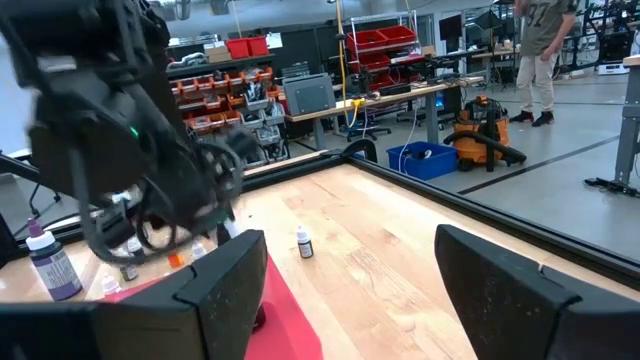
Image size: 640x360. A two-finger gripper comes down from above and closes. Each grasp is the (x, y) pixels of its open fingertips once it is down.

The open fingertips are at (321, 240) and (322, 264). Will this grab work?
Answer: No

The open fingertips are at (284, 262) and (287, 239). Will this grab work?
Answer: No

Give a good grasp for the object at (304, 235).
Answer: [[291, 249], [319, 245]]

